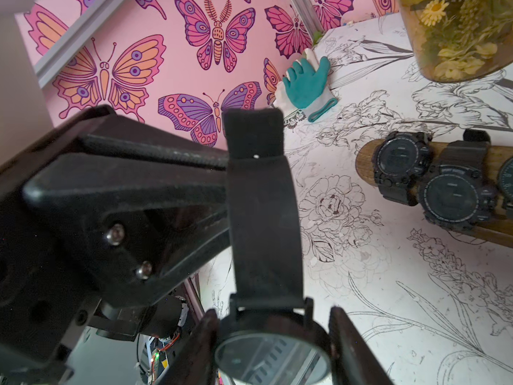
### I need the length of the black watch at pixel 456,192. Measure in mm. Number only.
68

